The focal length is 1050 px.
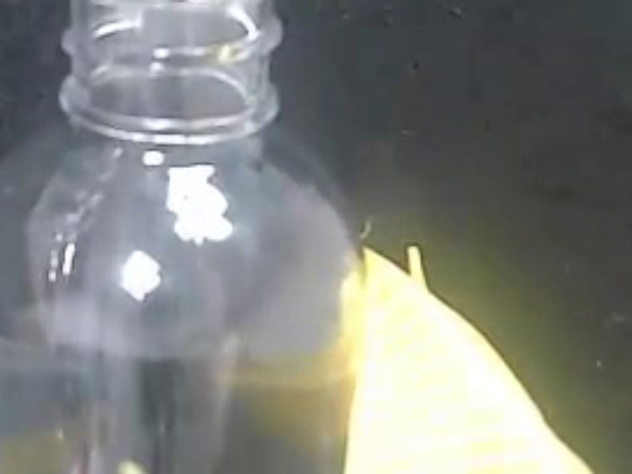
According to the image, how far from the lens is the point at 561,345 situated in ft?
0.776

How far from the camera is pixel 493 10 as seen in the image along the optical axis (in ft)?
0.847

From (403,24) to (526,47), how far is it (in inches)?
1.30

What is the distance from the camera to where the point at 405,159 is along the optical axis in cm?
23.3

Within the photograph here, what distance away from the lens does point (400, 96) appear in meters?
0.237

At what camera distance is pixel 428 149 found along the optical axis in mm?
237

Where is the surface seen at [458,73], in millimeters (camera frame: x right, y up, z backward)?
(32, 37, -247)

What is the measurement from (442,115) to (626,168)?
0.158 feet

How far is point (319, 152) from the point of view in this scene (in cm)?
22.3

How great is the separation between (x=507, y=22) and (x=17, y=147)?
0.126 meters

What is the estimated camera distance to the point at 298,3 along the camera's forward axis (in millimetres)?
232

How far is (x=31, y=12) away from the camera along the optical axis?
201 mm

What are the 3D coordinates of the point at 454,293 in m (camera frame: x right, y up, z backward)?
(0.028, -0.011, -0.228)

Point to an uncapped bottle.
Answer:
(170, 47)

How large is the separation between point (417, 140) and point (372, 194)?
18mm
